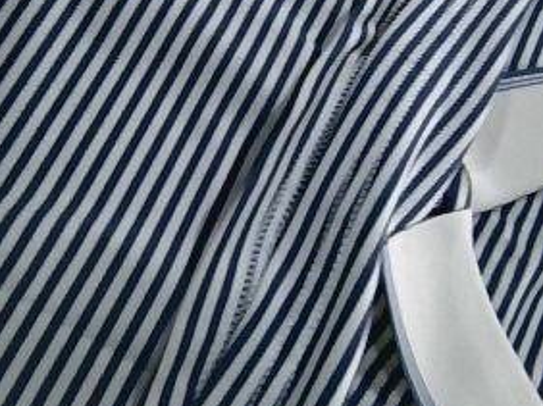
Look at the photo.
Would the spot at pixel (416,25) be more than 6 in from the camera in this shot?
Yes
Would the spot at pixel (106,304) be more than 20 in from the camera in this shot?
No
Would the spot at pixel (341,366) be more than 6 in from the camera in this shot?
Yes
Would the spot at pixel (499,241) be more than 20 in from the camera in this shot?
No
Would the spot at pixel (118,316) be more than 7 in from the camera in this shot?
Yes
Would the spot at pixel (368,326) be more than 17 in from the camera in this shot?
No
